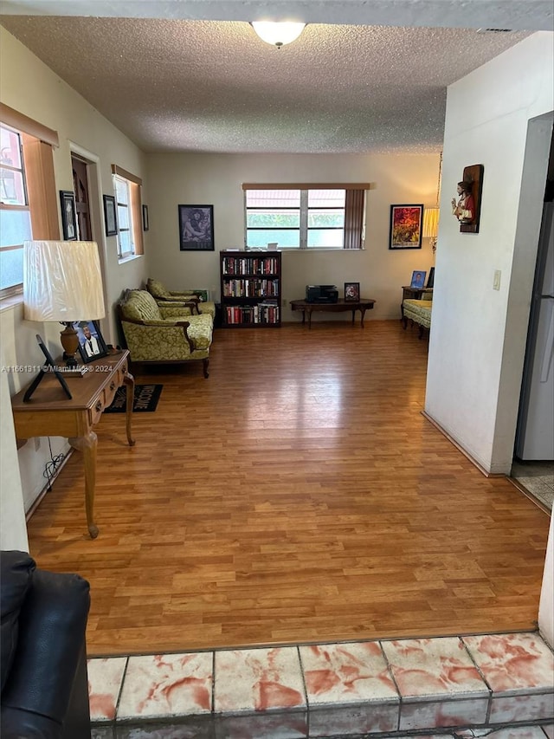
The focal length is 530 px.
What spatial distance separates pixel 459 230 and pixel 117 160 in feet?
12.4

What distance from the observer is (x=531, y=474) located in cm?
320

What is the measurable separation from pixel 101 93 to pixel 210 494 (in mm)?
3225

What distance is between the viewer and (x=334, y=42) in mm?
2939

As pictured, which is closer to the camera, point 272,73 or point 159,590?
point 159,590

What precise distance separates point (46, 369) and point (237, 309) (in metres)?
5.23

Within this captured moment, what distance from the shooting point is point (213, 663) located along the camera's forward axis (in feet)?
5.80

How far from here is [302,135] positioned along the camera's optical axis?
598 cm

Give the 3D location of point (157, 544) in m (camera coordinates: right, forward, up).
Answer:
(-0.56, 2.47, -0.82)

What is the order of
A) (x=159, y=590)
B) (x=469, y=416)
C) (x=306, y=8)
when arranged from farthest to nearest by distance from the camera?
(x=469, y=416), (x=159, y=590), (x=306, y=8)

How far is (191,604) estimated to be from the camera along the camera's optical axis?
2080 millimetres

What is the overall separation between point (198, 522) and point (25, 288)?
147 centimetres

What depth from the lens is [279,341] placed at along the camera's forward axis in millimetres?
7020

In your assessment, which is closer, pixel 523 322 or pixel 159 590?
pixel 159 590

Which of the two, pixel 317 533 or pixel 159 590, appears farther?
pixel 317 533

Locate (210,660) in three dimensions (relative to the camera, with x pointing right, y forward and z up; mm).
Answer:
(-223, 1777, -979)

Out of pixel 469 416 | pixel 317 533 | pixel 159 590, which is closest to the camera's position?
pixel 159 590

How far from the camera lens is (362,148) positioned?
276 inches

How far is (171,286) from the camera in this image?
819cm

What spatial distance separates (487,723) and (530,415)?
1.92m

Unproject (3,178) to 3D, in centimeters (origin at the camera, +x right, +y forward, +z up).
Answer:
(-152, 293, 106)

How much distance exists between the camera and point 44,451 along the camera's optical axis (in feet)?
10.1

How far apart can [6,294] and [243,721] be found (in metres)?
2.38
